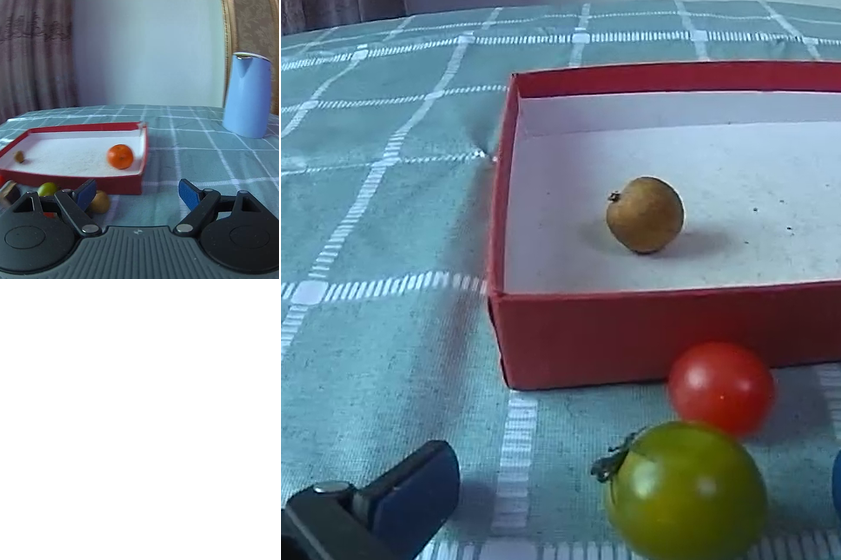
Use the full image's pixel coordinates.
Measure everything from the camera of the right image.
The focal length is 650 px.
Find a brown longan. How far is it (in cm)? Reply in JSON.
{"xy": [645, 215], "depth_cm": 22.2}
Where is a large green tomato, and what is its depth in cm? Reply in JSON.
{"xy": [686, 506], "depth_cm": 12.6}
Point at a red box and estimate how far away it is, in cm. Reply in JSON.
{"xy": [840, 330], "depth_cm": 18.1}
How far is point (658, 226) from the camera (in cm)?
22.4
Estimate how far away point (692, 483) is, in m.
0.127
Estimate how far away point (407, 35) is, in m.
0.524
